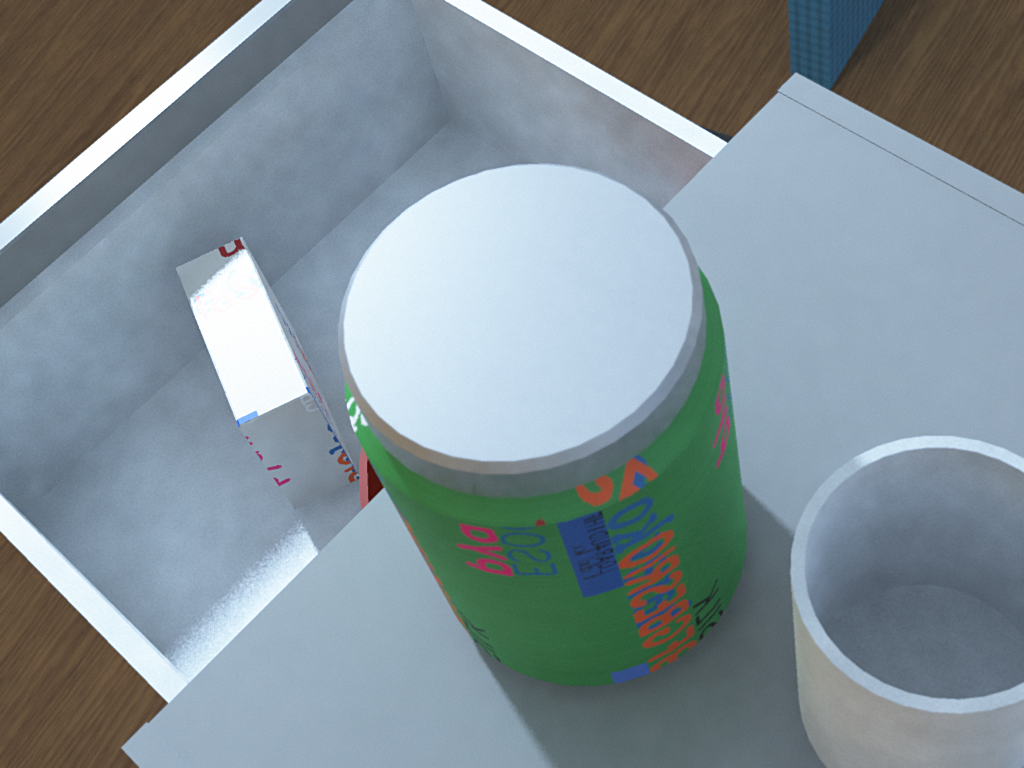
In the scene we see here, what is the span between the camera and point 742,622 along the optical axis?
0.420 m

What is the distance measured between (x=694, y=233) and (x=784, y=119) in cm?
5.4

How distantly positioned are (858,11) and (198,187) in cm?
160.7

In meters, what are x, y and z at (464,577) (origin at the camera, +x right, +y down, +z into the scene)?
(-0.011, 0.047, 0.366)

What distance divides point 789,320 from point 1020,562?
0.394 feet

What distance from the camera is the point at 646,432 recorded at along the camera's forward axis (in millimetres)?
319

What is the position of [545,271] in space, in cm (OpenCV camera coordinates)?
(0.7, -2.5, 33.6)

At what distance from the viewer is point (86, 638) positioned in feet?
6.032

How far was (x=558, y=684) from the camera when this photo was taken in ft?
1.379

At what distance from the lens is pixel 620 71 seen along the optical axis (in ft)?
7.046

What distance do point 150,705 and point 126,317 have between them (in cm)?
126.2

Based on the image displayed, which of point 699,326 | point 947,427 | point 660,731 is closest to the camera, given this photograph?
point 699,326

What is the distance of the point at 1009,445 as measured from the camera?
0.432 metres

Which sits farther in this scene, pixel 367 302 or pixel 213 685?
pixel 213 685

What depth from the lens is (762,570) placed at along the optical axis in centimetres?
42.7

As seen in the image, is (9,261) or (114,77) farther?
(114,77)

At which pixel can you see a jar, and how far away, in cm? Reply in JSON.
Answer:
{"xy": [552, 418], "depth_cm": 31.7}

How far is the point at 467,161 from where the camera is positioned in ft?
2.247
